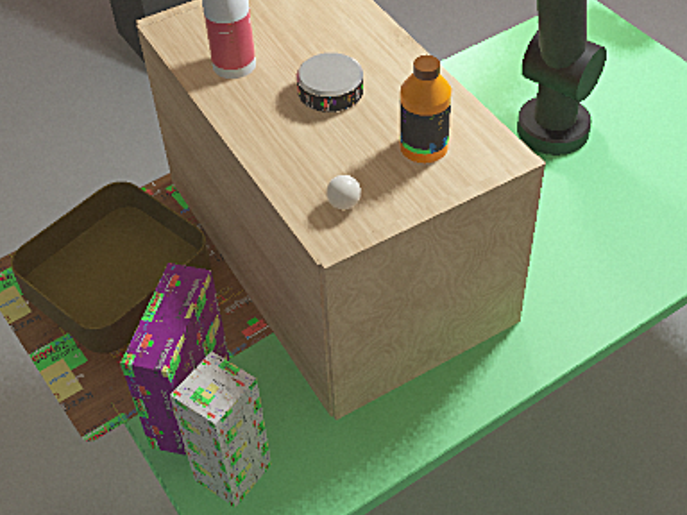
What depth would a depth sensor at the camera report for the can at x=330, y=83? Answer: 1.25 m
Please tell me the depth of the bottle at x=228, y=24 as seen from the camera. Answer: 1.25 m
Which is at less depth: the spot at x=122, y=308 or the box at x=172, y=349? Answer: The box at x=172, y=349
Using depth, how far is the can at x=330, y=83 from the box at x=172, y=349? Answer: 0.38 m
